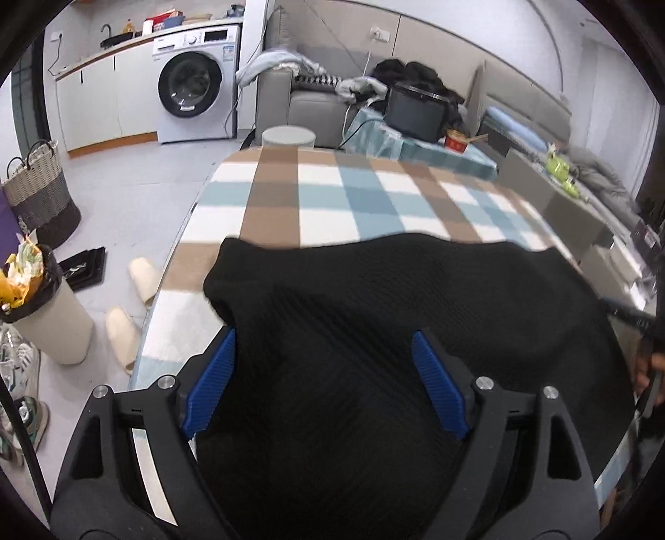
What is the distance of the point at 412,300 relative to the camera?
0.199 metres

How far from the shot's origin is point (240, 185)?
32.4cm

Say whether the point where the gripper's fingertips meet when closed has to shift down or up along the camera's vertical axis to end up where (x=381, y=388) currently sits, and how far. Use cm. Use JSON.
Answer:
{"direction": "down", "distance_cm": 4.2}

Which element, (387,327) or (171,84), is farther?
(171,84)

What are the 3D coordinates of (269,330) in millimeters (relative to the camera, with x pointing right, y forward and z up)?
(-33, 152, -41)

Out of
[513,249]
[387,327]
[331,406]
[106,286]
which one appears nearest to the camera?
[331,406]

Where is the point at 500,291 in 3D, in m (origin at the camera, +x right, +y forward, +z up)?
(0.186, 0.225, -0.031)

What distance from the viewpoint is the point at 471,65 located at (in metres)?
1.606

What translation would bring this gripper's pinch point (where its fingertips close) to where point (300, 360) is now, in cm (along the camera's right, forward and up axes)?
(-1.4, 1.7, -2.4)

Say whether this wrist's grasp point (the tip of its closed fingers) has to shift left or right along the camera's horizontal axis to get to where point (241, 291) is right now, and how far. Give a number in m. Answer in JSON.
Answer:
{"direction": "left", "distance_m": 0.054}

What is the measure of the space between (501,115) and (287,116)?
6.506 ft

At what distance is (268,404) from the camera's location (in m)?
0.130

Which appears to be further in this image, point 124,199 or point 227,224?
point 124,199

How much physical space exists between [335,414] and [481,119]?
274.6 centimetres

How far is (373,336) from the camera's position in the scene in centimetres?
16.3

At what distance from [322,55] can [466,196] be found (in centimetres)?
184.9

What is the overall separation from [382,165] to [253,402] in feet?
1.406

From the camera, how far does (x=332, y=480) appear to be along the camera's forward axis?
0.105 m

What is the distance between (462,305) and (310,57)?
2.078 meters

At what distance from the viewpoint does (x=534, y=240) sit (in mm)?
367

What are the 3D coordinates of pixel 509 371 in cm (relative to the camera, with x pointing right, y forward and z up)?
(15.5, 15.9, -9.1)

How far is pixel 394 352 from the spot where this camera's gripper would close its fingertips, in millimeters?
59

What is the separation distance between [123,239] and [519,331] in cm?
117.8

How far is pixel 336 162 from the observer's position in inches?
16.29

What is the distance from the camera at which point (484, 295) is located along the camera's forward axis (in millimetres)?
217

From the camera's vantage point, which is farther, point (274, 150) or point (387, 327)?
point (274, 150)

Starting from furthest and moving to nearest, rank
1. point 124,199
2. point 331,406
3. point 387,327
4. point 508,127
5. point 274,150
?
point 508,127 → point 124,199 → point 274,150 → point 387,327 → point 331,406
